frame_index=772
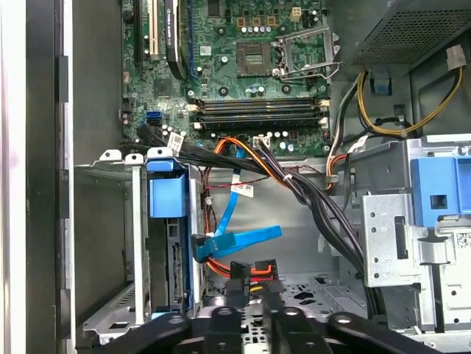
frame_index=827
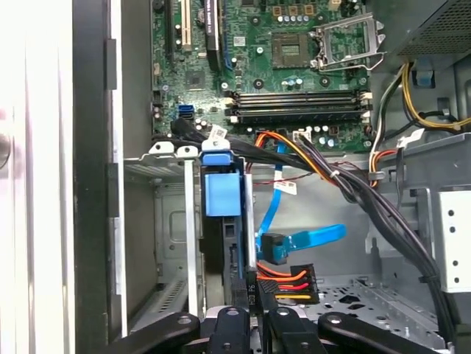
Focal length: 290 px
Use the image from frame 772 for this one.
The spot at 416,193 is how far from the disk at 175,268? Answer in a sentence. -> The distance from the disk at 175,268 to the spot at 416,193 is 17.0 cm.
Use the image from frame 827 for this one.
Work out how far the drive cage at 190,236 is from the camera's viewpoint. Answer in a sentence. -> In camera coordinates, the drive cage at 190,236 has a depth of 18.3 cm.
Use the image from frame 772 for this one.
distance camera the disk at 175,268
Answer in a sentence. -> By my estimate, the disk at 175,268 is 20.2 cm from the camera.
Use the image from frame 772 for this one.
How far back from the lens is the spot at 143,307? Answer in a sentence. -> The camera's distance to the spot at 143,307 comes out to 19.9 cm.
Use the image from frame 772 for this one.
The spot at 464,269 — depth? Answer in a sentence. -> The z-distance from the camera to the spot at 464,269 is 19.4 cm.
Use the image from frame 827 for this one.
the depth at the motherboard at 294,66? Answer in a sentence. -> From where the picture was taken, the motherboard at 294,66 is about 32.9 cm away.
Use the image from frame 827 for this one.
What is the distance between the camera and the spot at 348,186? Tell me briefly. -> The depth of the spot at 348,186 is 26.3 cm.
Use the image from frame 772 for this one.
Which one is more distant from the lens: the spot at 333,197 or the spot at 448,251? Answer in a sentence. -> Of the spot at 333,197 and the spot at 448,251, the one sitting further away is the spot at 333,197.
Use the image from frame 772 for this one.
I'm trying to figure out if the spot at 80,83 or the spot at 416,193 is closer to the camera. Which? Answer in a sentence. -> Between the spot at 416,193 and the spot at 80,83, the nearer to the camera turns out to be the spot at 416,193.
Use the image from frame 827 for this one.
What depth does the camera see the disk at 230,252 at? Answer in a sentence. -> Along the camera's viewing axis, the disk at 230,252 is 18.4 cm out.
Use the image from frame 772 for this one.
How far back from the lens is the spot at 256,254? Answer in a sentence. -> From where the picture was taken, the spot at 256,254 is about 35.2 cm away.
